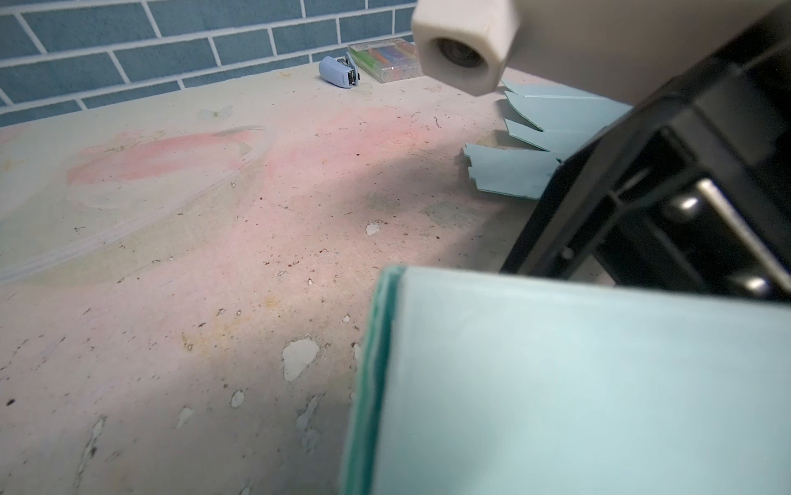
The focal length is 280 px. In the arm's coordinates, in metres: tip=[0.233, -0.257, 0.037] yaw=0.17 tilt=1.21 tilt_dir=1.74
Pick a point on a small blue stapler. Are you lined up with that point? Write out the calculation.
Small blue stapler: pixel (339, 73)
Where the gripper would land if lowered straight down: (381, 454)
Offset right in the picture ≈ -0.058 m
Offset up in the picture ≈ 0.426 m
Picture right, in the arm's axes = (cos(yaw), sin(yaw)) = (cos(0.17), sin(0.17)) = (0.986, 0.169)
Picture up, in the arm's axes = (-sin(yaw), cos(yaw)) = (-0.169, 0.986)
Move = offset right × picture right + offset up × picture up = -0.058 × (0.986, 0.169) + 0.426 × (-0.169, 0.986) = (-0.129, 0.410) m
New position = tip + move = (0.233, -0.257) + (-0.129, 0.410) = (0.104, 0.153) m
Length of the move = √((-0.129)² + 0.410²) = 0.430 m
Lined up (within 0.02 m)? 0.430 ≥ 0.02, so no
